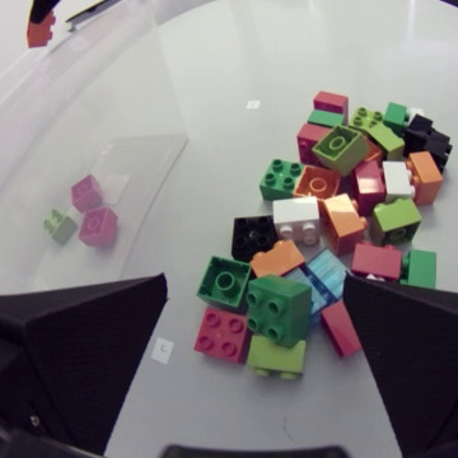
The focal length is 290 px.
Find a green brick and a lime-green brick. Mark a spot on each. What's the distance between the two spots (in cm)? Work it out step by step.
Green brick: at (279, 297), depth: about 14.4 cm
Lime-green brick: at (397, 216), depth: about 17.9 cm
Offset across the image: about 9.4 cm
Depth offset = 17.9 - 14.4 = 3.5 cm
Straight-line distance = sqrt(offset across the image^2 + depth offset^2) = sqrt(9.4^2 + 3.5^2) = 10.0 cm
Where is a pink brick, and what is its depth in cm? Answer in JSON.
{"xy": [97, 230], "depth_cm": 20.0}
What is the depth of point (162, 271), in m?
0.231
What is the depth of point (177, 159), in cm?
30.7
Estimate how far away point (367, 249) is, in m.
0.172
